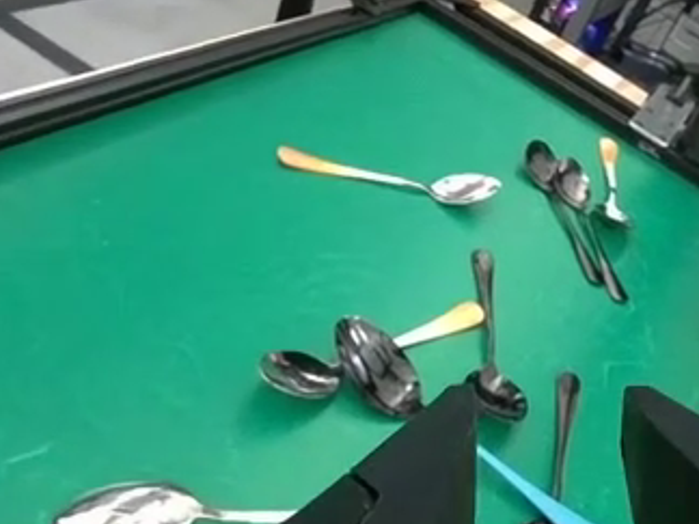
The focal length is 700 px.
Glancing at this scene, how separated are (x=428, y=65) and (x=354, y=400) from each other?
1.430 ft

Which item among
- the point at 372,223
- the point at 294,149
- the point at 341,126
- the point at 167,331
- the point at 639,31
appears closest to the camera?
the point at 167,331

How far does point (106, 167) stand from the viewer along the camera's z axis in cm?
46.6

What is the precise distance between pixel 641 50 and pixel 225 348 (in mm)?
2866

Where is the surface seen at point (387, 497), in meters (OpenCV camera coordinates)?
(0.004, 0.023, 0.069)

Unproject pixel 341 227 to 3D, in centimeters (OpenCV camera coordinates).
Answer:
(-0.3, -2.3, 48.9)

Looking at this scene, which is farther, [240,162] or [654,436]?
[240,162]

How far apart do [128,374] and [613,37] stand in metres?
2.78

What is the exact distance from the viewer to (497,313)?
1.535 feet

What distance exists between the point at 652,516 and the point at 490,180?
490mm

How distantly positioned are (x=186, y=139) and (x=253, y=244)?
0.347ft

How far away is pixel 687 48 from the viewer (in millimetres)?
2937

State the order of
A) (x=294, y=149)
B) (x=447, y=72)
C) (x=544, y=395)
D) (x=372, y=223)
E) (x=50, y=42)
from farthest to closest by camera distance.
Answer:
(x=50, y=42) > (x=447, y=72) > (x=294, y=149) > (x=372, y=223) > (x=544, y=395)

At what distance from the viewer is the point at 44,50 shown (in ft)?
6.44

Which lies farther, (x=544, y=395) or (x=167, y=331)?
(x=544, y=395)

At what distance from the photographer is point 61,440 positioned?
327mm

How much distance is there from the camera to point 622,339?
486mm

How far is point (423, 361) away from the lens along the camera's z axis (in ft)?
1.37

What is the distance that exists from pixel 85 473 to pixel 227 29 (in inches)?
85.82

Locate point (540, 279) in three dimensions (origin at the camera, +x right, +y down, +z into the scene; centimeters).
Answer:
(14.4, 1.3, 51.0)

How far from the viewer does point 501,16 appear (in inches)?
34.02

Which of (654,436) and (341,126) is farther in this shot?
(341,126)

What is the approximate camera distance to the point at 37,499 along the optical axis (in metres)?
0.31
